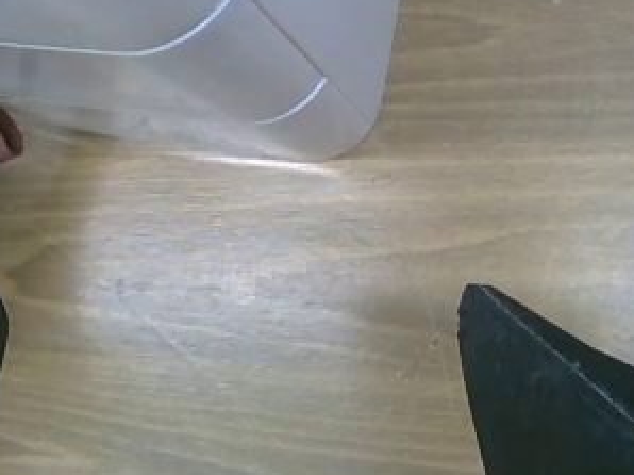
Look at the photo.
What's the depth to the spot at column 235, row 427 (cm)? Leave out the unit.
31.6
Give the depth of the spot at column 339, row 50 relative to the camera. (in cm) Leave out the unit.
24.1
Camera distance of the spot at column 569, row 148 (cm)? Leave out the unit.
29.4
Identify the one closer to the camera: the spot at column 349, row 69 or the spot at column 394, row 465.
spot at column 349, row 69
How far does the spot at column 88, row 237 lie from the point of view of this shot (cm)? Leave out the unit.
33.5
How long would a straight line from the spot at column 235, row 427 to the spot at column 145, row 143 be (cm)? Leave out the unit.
11.6
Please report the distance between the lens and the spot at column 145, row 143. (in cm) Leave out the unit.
33.1
